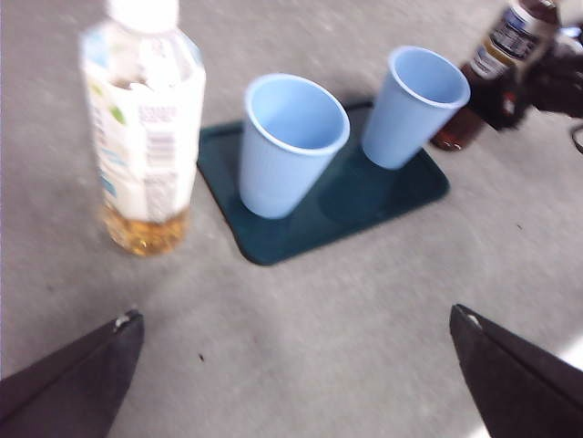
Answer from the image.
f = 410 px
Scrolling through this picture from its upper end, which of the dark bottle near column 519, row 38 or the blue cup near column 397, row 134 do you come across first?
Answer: The dark bottle.
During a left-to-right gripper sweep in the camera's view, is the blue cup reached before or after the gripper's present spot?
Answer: After.
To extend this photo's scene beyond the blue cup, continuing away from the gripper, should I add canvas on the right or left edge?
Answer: Right.
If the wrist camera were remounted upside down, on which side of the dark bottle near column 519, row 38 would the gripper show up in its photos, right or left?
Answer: Right.
